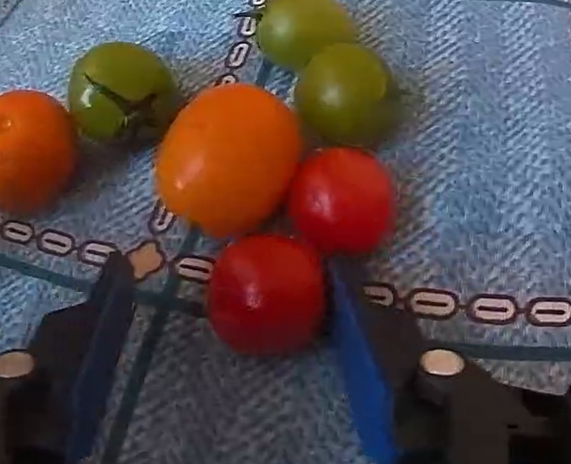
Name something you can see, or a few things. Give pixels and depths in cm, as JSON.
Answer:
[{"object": "larger", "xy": [229, 158], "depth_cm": 12.3}]

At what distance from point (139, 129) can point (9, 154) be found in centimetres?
4.0

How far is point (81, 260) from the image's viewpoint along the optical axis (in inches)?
5.71

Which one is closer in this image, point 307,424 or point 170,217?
point 307,424

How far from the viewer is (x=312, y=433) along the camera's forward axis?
4.57 inches

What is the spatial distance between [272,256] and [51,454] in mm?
63

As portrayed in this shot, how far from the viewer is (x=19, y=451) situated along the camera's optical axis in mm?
64

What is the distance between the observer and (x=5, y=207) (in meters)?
0.142

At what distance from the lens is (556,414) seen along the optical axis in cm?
7.6

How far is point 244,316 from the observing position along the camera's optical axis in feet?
0.372

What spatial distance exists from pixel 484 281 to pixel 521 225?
0.019 m

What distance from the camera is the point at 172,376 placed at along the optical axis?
0.411 feet

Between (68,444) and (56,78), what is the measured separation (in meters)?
0.153

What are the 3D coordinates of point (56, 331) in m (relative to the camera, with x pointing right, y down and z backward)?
(-0.041, 0.020, -0.088)

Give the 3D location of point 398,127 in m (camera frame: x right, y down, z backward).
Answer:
(0.034, -0.030, -0.150)

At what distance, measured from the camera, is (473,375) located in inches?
3.14

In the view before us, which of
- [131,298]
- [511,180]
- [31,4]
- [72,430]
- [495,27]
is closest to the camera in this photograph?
[72,430]

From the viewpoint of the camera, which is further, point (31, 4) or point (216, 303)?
point (31, 4)
